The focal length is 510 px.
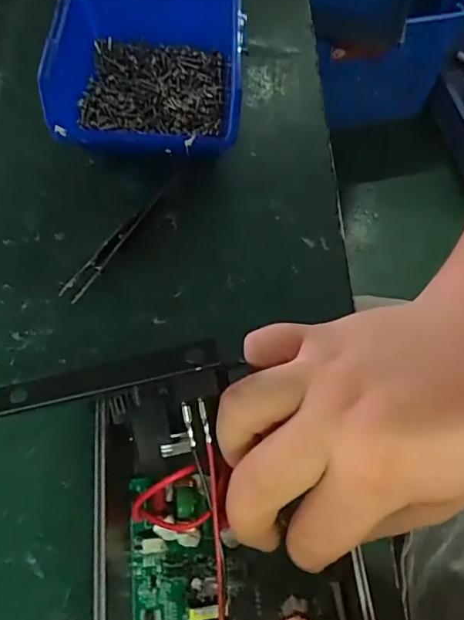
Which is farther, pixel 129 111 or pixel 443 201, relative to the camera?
pixel 443 201

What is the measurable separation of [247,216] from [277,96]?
0.127 meters

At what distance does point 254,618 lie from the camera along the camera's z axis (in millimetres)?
219

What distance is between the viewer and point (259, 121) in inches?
15.73

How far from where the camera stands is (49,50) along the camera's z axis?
0.330 meters

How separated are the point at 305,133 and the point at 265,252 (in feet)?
0.408

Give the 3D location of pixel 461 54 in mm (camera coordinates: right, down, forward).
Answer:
(716, -791, 1591)

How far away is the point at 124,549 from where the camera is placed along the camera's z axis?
0.233 m

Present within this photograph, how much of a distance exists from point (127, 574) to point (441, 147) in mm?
1428

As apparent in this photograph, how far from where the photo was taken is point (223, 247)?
1.089ft

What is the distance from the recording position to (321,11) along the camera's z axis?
3.742 ft

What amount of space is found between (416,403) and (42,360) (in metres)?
0.210

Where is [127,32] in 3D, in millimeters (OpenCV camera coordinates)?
(-76, -204, 394)

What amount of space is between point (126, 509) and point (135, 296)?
127 millimetres

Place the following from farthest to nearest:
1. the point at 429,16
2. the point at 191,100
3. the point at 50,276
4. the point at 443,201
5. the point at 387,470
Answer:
1. the point at 443,201
2. the point at 429,16
3. the point at 191,100
4. the point at 50,276
5. the point at 387,470

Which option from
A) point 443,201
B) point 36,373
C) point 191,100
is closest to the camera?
point 36,373

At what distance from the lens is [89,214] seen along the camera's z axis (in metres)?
0.350

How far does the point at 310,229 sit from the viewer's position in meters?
0.344

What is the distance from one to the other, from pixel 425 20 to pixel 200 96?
3.767 feet

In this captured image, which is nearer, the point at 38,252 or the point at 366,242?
the point at 38,252

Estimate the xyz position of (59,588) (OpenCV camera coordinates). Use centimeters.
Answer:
(-8.0, 13.0, 23.4)

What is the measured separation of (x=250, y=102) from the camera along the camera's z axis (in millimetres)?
412

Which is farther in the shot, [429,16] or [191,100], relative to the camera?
[429,16]
